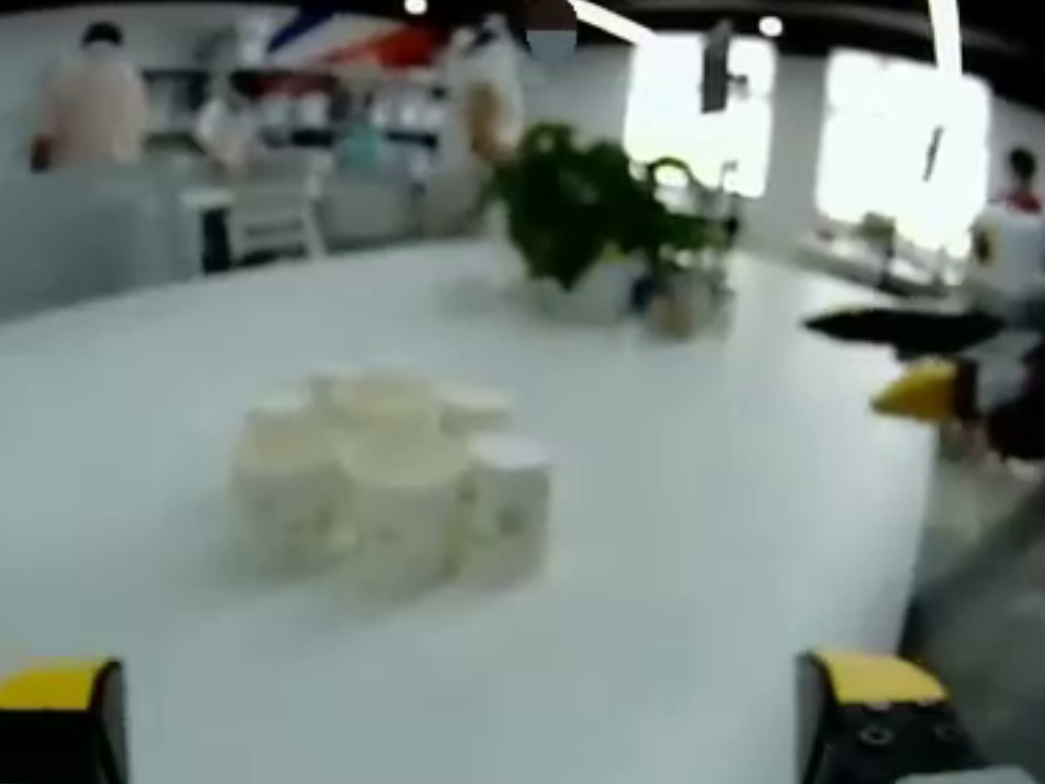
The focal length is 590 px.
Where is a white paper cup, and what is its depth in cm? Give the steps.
Pixel: (511, 466)
Opposite edges: (464, 504), (550, 511)
Span in pixels = sqrt((550 - 464)^2 + (511 - 504)^2) = 86 px
Physical span: about 5.3 cm
Depth = focal length * physical span / span in pixels = 590 * 5.3 / 86 = 36.4 cm
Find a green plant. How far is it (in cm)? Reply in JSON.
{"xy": [586, 203], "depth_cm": 76.8}
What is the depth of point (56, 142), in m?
1.75
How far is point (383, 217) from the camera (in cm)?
308.5
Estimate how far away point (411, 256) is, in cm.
132.6
